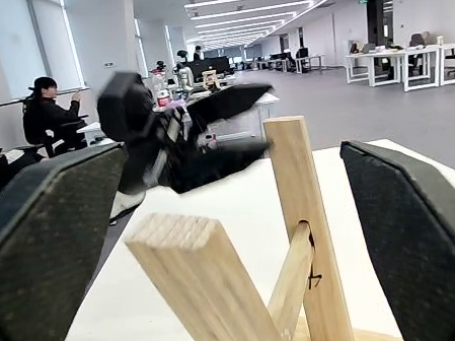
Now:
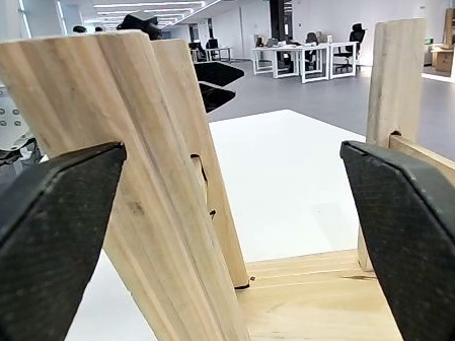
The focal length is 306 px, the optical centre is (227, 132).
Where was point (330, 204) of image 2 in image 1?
hidden
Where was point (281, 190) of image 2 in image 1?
hidden
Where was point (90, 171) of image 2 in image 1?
on the gripper
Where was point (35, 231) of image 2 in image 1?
on the gripper
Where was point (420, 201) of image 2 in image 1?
on the gripper
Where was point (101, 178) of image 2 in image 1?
on the gripper
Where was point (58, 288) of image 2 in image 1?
on the gripper
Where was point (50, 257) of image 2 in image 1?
on the gripper
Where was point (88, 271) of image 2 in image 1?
on the gripper
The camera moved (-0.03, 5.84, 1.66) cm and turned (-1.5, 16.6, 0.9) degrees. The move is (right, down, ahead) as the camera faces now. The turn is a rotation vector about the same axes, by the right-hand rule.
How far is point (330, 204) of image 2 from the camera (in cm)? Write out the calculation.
Same point in image 1: hidden, so can't triangulate
Depth by eye: about 43.9 cm
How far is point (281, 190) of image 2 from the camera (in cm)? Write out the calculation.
Same point in image 1: hidden, so can't triangulate
Depth by eye: about 49.2 cm
